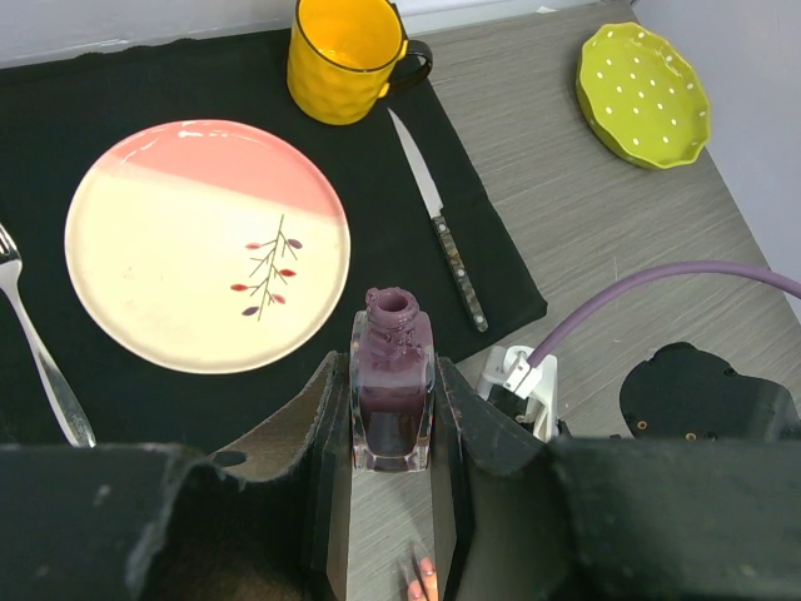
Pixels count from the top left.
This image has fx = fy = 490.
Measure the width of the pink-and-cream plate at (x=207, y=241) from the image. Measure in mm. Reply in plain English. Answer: From the image, the width of the pink-and-cream plate at (x=207, y=241) is estimated at 210 mm.
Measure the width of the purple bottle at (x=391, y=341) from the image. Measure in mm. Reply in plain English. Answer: From the image, the width of the purple bottle at (x=391, y=341) is estimated at 19 mm.
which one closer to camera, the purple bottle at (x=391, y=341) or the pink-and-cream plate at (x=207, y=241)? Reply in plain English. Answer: Comparing the purple bottle at (x=391, y=341) and the pink-and-cream plate at (x=207, y=241), the smaller distance from the camera belongs to the purple bottle.
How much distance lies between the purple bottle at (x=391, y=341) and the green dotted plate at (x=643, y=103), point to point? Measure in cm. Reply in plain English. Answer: Measured point to point, the purple bottle at (x=391, y=341) and the green dotted plate at (x=643, y=103) are 62.3 cm apart.
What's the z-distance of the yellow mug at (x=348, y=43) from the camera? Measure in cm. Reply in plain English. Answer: Looking through the camera, the yellow mug at (x=348, y=43) is about 44.1 cm away.
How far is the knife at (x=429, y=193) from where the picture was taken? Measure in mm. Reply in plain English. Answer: Seen from the camera, the knife at (x=429, y=193) lies at a depth of 469 mm.
